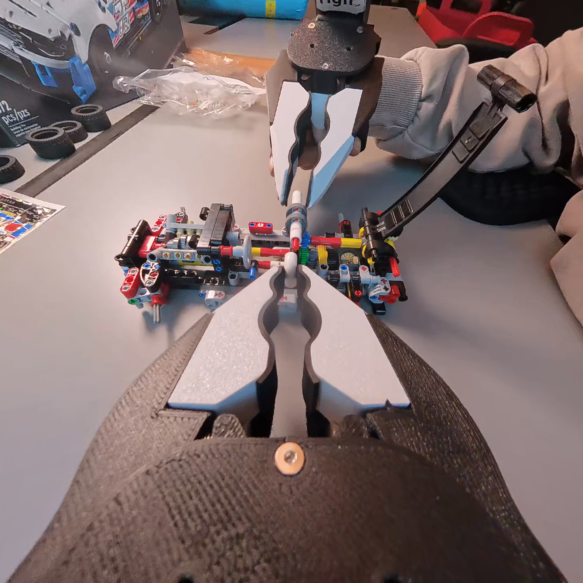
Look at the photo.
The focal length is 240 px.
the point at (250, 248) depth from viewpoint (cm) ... 17.4
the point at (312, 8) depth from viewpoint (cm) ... 90.4
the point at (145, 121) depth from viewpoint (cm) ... 39.6
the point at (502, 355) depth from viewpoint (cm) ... 18.8
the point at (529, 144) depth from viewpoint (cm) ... 28.5
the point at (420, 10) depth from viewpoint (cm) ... 302.9
